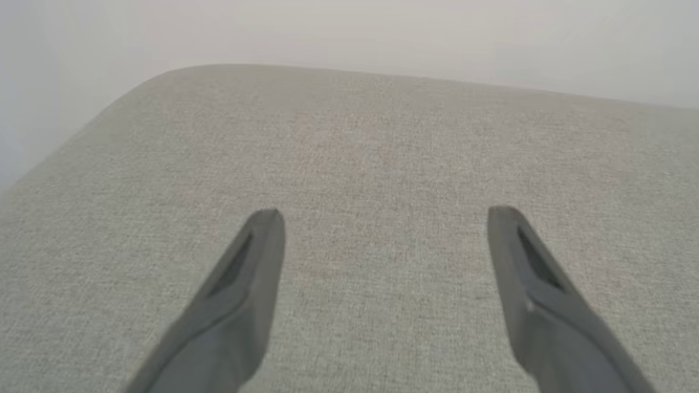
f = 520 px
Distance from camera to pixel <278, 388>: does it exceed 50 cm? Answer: No
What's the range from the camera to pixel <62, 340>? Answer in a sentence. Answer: The camera's distance to pixel <62, 340> comes out to 26 cm.
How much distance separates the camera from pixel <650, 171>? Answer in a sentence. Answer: The camera is separated from pixel <650, 171> by 35 cm.
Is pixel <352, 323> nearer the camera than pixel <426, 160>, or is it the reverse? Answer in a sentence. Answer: Of pixel <352, 323> and pixel <426, 160>, the lower depth value goes to pixel <352, 323>.
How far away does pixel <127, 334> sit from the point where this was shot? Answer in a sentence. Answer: Pixel <127, 334> appears at a camera distance of 26 cm.
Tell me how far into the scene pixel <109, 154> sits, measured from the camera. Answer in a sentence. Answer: Seen from the camera, pixel <109, 154> lies at a depth of 39 cm.
